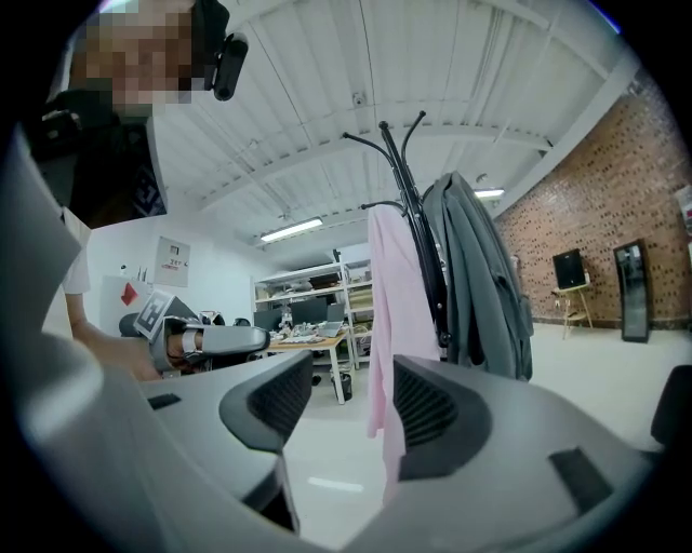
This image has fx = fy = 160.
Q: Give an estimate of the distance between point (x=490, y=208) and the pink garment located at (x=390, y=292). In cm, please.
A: 423.9 cm
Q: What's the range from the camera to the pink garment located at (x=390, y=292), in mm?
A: 324 mm
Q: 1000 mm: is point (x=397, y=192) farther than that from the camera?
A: yes
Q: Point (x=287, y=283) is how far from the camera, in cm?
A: 369.6 cm
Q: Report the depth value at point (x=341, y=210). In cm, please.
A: 297.4 cm
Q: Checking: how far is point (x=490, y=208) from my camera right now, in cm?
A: 281.5 cm
